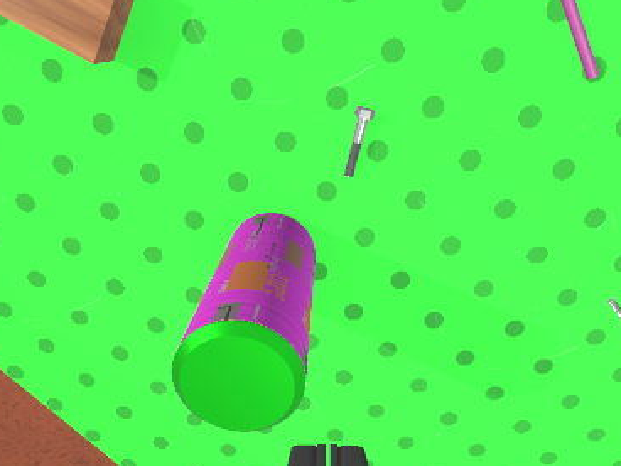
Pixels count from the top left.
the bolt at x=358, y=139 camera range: 28.7 centimeters
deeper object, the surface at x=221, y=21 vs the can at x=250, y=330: the surface at x=221, y=21
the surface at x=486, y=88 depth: 28.3 centimeters
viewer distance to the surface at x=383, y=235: 31.4 centimeters
